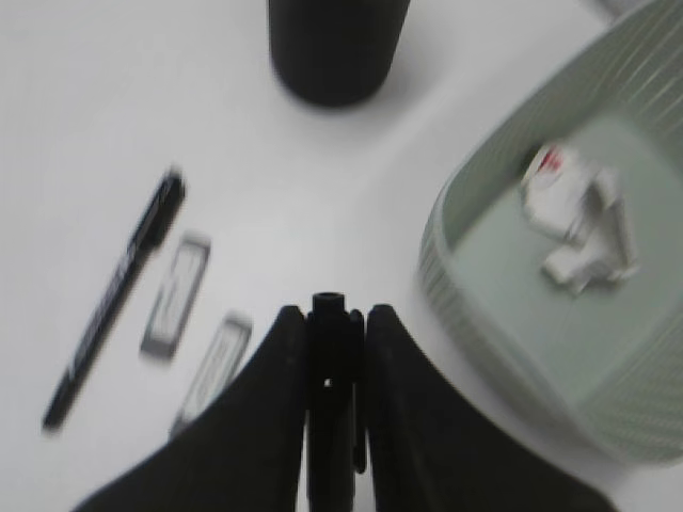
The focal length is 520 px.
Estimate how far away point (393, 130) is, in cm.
33.0
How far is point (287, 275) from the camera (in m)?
0.30
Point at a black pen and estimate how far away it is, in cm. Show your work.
Location: (147, 237)
Edges: (47, 428), (180, 176)
Size in pixels = √((180 − 47)² + (428 − 176)²) = 285 px
Real size ≈ 15.0 cm
Distance = focal length × real size ÷ size in pixels = 520 × 15.0 ÷ 285 = 27.4 cm
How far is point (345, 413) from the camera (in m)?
0.11
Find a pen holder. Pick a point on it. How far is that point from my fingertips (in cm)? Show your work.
Where the fingertips would meet: pixel (338, 346), depth ≈ 12.1 cm
Pen holder: pixel (333, 47), depth ≈ 27.9 cm
Ahead = object depth − fingertip depth = 27.9 − 12.1 = 15.8 cm
Right of the fingertips ≈ -0.4 cm
Down from the fingertips ≈ -12.6 cm
Straight-line distance = √(ahead² + right² + down²) = √(15.8² + (-0.4)² + (-12.6)²) = 20.2 cm
